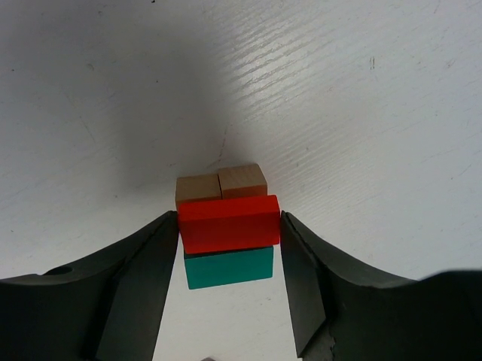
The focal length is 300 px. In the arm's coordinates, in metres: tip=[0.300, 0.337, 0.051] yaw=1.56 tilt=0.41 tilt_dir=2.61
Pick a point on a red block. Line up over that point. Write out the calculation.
Red block: pixel (236, 223)
Going straight down, the gripper lands at: (228, 217)
Offset right in the image ≈ 0.003 m
Offset up in the image ≈ 0.000 m
Image right, in the arm's axes = (cos(yaw), sin(yaw)) = (cos(1.56), sin(1.56)) = (0.011, 1.000)
Image up, in the arm's axes = (-sin(yaw), cos(yaw)) = (-1.000, 0.011)
Move = offset right * image right + offset up * image up = 0.003 * (0.011, 1.000) + 0.000 * (-1.000, 0.011) = (0.000, 0.003) m
Target = tip + move = (0.300, 0.337) + (0.000, 0.003) = (0.300, 0.340) m
Length of the move = sqrt(0.000^2 + 0.003^2) = 0.003 m
Lined up to begin with (within 0.02 m)? 0.003 < 0.02, so yes
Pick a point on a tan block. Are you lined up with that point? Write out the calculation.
Tan block: pixel (245, 180)
Going straight down, the gripper lands at: (228, 217)
Offset right in the image ≈ 0.012 m
Offset up in the image ≈ 0.010 m
Image right, in the arm's axes = (cos(yaw), sin(yaw)) = (cos(1.56), sin(1.56)) = (0.011, 1.000)
Image up, in the arm's axes = (-sin(yaw), cos(yaw)) = (-1.000, 0.011)
Move = offset right * image right + offset up * image up = 0.012 * (0.011, 1.000) + 0.010 * (-1.000, 0.011) = (-0.010, 0.012) m
Target = tip + move = (0.300, 0.337) + (-0.010, 0.012) = (0.290, 0.349) m
Length of the move = sqrt((-0.010)^2 + 0.012^2) = 0.016 m
Lined up (within 0.02 m)? 0.016 < 0.02, so yes
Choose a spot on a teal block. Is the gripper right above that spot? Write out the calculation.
Teal block: pixel (208, 270)
Going straight down, the gripper lands at: (228, 217)
Offset right in the image ≈ -0.013 m
Offset up in the image ≈ -0.033 m
Image right, in the arm's axes = (cos(yaw), sin(yaw)) = (cos(1.56), sin(1.56)) = (0.011, 1.000)
Image up, in the arm's axes = (-sin(yaw), cos(yaw)) = (-1.000, 0.011)
Move = offset right * image right + offset up * image up = -0.013 * (0.011, 1.000) + (-0.033) * (-1.000, 0.011) = (0.033, -0.013) m
Target = tip + move = (0.300, 0.337) + (0.033, -0.013) = (0.333, 0.324) m
Length of the move = sqrt(0.033^2 + (-0.013)^2) = 0.035 m
Lined up (within 0.02 m)? 0.035 >= 0.02, so no
